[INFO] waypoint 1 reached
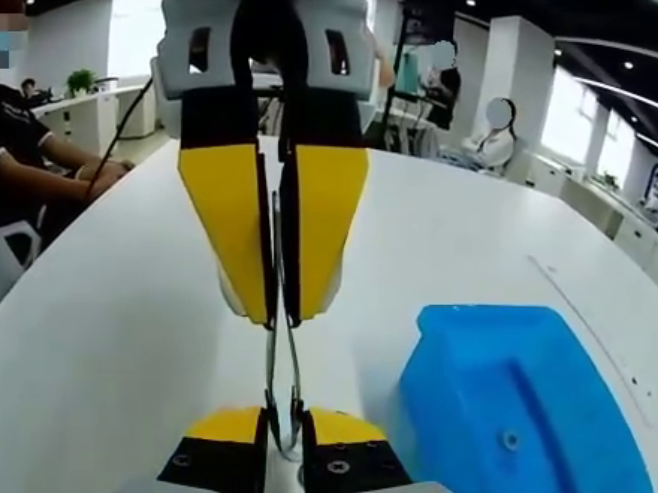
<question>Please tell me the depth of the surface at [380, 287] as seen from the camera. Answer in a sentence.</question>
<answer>It's roughly 25.8cm from the lens.</answer>
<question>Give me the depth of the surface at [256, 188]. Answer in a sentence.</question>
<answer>I'd estimate 7.7cm.</answer>
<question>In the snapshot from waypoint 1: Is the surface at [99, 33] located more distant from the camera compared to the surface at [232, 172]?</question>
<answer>yes</answer>
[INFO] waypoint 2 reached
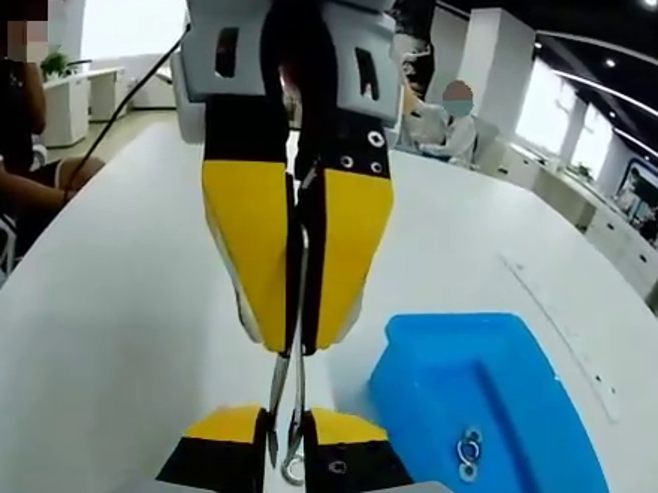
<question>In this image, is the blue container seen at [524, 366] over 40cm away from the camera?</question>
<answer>no</answer>
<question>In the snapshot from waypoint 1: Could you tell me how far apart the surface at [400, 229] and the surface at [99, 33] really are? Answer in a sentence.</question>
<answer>I get 514.8cm.</answer>
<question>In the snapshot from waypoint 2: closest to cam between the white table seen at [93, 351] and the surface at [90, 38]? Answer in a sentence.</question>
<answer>The nearer one is the white table seen at [93, 351].</answer>
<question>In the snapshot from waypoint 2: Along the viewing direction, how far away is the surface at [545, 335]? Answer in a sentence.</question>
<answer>The surface at [545, 335] sits about 28.2cm away.</answer>
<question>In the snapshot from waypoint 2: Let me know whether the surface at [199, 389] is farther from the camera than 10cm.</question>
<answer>yes</answer>
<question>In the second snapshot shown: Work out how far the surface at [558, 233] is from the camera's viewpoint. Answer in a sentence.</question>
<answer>It's roughly 63.2cm from the lens.</answer>
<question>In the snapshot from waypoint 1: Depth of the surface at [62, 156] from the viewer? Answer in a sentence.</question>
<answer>The surface at [62, 156] sits about 62.4cm away.</answer>
